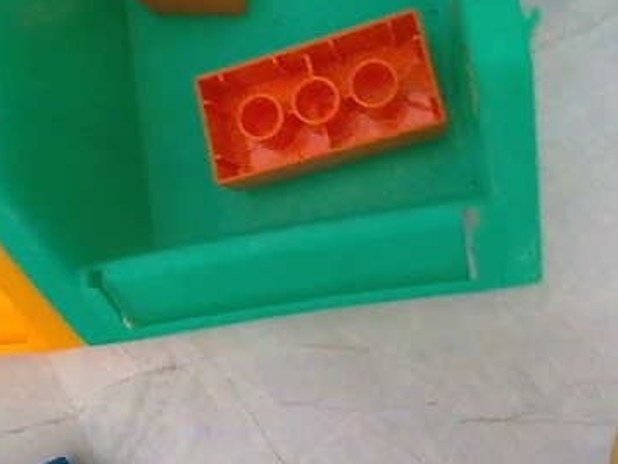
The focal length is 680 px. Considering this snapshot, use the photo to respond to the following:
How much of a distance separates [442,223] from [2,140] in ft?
0.327

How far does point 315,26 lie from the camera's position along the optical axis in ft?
0.670

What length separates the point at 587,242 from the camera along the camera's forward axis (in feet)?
0.613

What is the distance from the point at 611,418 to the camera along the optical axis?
0.604 ft

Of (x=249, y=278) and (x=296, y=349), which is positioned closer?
(x=249, y=278)

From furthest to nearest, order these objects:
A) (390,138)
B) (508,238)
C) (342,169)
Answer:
1. (342,169)
2. (390,138)
3. (508,238)

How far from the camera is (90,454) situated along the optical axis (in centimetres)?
22.2

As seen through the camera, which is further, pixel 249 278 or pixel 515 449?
pixel 515 449

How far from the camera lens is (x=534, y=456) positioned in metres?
0.189

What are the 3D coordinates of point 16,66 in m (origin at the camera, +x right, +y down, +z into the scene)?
(-0.069, -0.039, 0.156)

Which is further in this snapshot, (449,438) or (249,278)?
(449,438)

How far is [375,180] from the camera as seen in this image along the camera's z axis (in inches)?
7.78

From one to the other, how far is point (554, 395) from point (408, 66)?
97 mm

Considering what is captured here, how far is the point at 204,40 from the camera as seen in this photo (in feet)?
0.696

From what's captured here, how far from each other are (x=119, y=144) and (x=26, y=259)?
0.054 meters

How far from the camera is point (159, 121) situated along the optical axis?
214mm

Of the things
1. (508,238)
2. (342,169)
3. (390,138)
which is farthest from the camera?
(342,169)

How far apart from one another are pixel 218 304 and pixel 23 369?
0.321ft

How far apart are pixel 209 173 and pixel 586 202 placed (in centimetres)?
10.9

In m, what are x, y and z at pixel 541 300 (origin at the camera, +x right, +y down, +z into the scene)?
(0.063, 0.019, 0.189)

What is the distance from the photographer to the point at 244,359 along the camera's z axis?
0.688 feet

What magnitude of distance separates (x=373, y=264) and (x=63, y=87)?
9.3 centimetres

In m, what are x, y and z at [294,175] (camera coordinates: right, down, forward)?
(-0.004, -0.016, 0.194)
